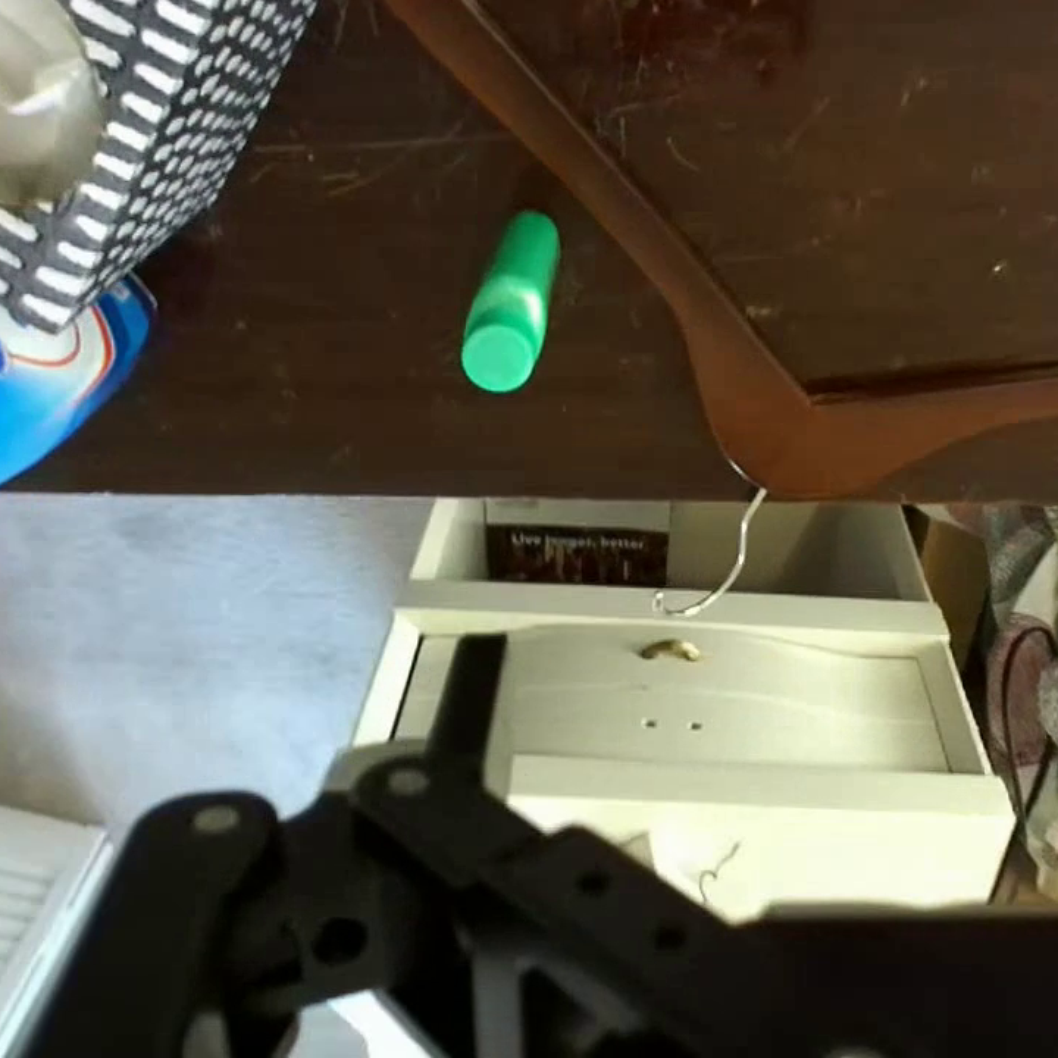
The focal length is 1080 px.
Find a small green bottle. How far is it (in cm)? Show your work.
Location: (507, 325)
Endpoints: (478, 293), (547, 310)
Apparent size = sqrt((547 - 478)**2 + (310 - 293)**2) = 71 px
Physical size ~ 2.2 cm
Depth = focal length * physical size / apparent size = 1080 * 2.2 / 71 = 33.5 cm
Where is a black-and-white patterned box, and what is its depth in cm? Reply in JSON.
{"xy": [187, 56], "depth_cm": 25.7}
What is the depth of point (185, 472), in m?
0.475
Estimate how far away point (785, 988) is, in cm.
7.5
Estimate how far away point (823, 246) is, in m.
0.409
